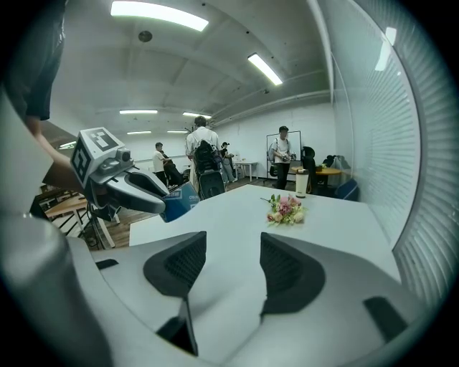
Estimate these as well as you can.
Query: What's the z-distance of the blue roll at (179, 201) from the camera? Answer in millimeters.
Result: Maybe 173 mm.
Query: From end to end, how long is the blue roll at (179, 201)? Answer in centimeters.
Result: I make the blue roll at (179, 201) about 7.2 cm.
